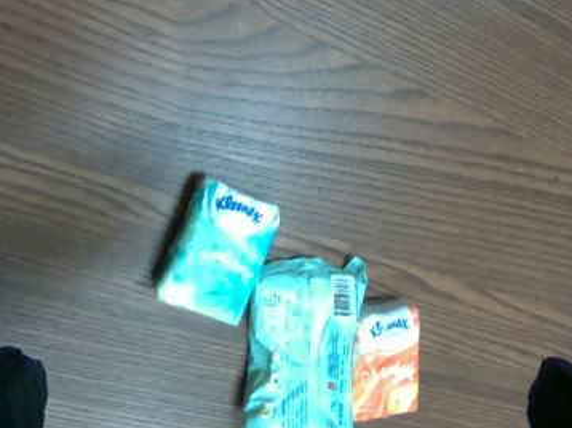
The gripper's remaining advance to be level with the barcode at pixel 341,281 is 20 centimeters.
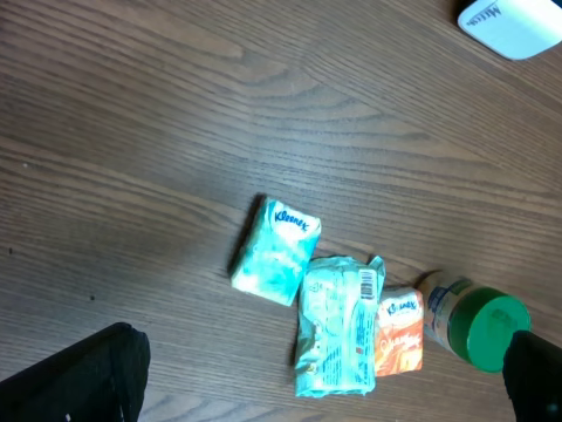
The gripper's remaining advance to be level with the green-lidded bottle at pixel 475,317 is 16 centimeters.
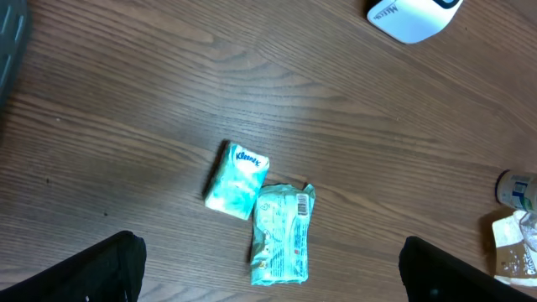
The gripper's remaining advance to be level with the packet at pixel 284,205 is 19 centimeters.
